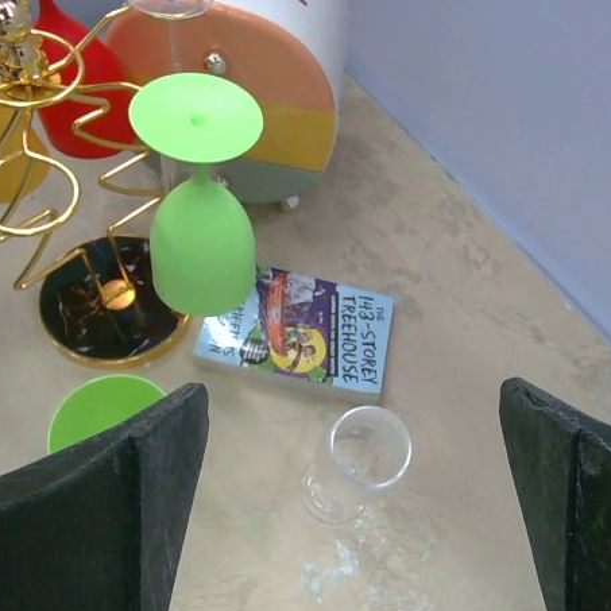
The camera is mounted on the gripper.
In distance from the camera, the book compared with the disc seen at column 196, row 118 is farther.
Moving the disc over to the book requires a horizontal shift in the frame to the right.
